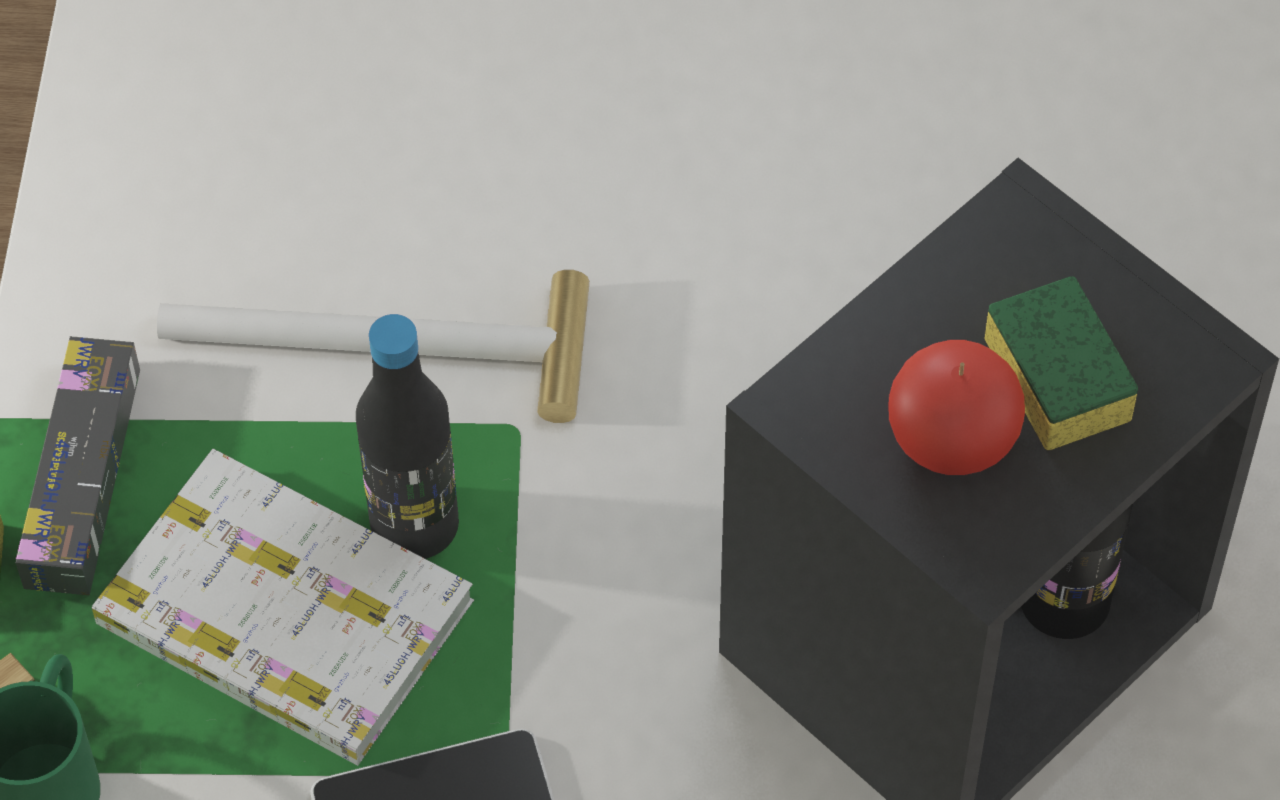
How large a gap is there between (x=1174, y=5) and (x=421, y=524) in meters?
0.72

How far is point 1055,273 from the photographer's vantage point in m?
2.14

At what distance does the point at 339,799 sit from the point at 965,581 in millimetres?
483

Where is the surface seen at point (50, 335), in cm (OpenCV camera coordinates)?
(-41.2, -4.5, 248.6)

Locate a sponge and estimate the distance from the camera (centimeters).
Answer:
(1062,362), 206.3 centimeters

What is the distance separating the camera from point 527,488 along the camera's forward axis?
2418 mm

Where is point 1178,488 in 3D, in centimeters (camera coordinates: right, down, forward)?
(34.3, 5.6, 226.4)

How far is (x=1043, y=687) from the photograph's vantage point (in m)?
2.32

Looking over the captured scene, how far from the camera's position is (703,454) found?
7.977 feet

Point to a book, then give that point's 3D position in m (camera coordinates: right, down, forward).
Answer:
(284,605), at (-0.234, 0.135, 2.344)

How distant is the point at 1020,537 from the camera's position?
204.2cm

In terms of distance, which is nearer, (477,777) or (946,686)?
(946,686)

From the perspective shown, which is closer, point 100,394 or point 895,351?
point 895,351

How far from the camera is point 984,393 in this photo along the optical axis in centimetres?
201.3

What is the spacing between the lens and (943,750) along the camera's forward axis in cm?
217.1

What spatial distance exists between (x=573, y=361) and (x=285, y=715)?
0.33 m

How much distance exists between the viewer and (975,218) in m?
2.16

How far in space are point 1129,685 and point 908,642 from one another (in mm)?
281
